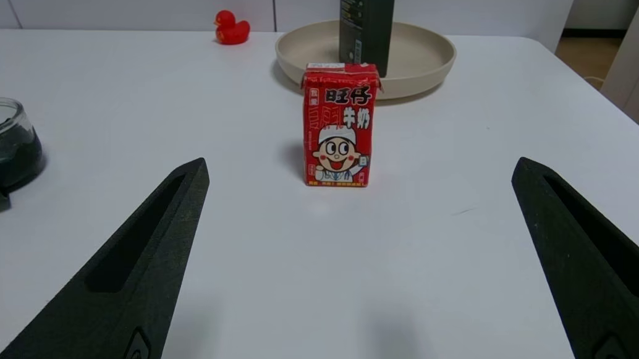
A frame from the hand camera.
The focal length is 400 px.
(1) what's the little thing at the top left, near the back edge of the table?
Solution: it's a small red toy duck.
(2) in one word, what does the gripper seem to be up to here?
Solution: grasping
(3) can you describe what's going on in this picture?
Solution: a white table is seen from between two dark gripper fingers, with a small red drink carton with a cartoon face standing in the middle. behind it there's a shallow beige dish with a dark box-shaped item in it, and a red toy duck sits off to the left. part of a clear container with something dark in it shows at the left edge.
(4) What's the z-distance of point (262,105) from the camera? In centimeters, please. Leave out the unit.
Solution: 43.2
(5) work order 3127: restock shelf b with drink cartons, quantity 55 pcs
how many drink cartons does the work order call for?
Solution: 55 pcs
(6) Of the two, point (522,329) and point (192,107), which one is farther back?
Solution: point (192,107)
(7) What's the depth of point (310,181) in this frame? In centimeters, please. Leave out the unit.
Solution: 31.6
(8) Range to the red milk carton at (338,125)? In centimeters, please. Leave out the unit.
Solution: 28.6
